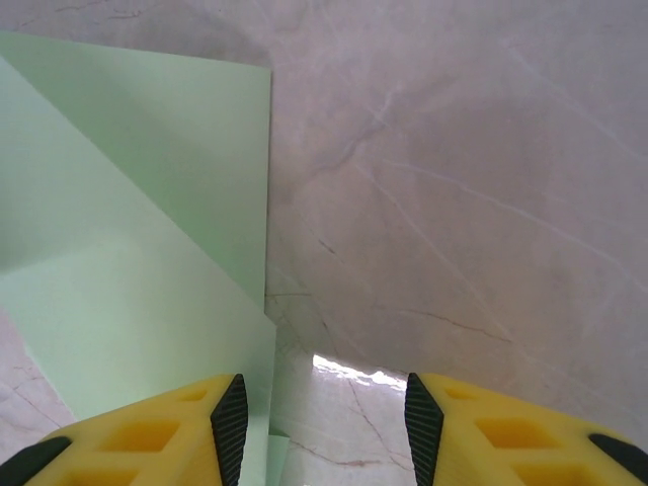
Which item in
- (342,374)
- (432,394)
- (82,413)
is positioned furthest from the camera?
(82,413)

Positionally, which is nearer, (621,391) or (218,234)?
(621,391)

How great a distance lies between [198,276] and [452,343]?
7.0 cm

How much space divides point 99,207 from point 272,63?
0.068 m

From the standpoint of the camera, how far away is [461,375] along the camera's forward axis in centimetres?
9.4

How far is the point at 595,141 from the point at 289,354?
0.283 feet

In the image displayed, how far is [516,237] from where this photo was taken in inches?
3.32

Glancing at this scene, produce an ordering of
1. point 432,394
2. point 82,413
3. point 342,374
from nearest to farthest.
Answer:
1. point 432,394
2. point 342,374
3. point 82,413

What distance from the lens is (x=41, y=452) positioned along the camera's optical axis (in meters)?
0.060

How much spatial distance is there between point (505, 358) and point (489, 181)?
4.0 centimetres

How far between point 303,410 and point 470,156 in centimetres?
8.0

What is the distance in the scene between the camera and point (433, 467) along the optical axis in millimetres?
72

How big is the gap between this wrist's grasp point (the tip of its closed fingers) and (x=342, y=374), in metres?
0.013

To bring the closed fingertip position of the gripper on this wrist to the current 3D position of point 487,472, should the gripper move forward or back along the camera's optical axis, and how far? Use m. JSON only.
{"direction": "back", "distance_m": 0.039}

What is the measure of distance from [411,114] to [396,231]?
26 millimetres

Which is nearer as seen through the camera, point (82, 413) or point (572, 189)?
point (572, 189)

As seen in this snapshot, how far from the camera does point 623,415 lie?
0.084 m

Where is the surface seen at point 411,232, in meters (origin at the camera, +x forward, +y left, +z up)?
(0.091, -0.021, 0.003)

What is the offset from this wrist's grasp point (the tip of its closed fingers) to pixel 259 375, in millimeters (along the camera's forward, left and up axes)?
(21, 19, -2)

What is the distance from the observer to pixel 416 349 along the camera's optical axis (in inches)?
3.81

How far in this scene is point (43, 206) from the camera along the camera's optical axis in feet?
0.410

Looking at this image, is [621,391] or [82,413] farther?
[82,413]

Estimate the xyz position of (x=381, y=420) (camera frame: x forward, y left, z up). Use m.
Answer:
(0.104, -0.016, -0.046)

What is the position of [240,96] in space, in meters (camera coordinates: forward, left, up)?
(0.098, 0.019, 0.036)

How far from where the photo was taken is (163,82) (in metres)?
0.104

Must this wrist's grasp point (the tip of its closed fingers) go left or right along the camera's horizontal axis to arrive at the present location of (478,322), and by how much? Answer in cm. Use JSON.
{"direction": "right", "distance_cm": 3.5}

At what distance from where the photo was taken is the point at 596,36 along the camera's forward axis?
73 mm
